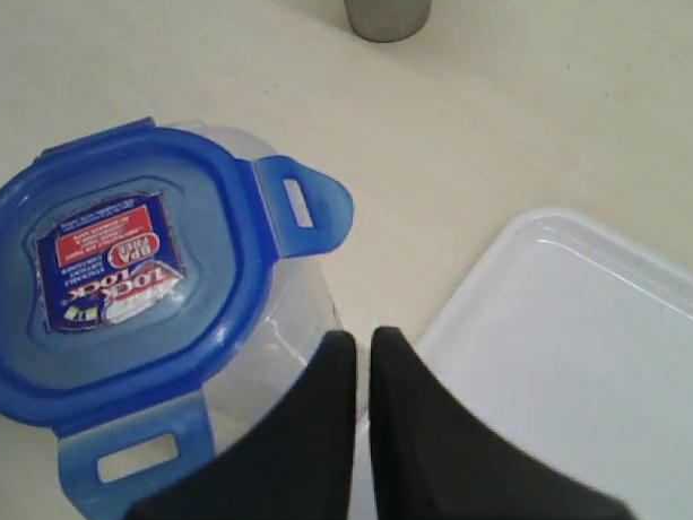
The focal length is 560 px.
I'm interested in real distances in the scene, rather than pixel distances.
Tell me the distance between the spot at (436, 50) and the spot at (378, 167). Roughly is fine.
110mm

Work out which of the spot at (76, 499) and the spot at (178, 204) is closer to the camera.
The spot at (76, 499)

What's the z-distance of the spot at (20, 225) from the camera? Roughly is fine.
163mm

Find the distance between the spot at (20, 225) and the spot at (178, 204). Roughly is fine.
48mm

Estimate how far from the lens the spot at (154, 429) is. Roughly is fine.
132mm

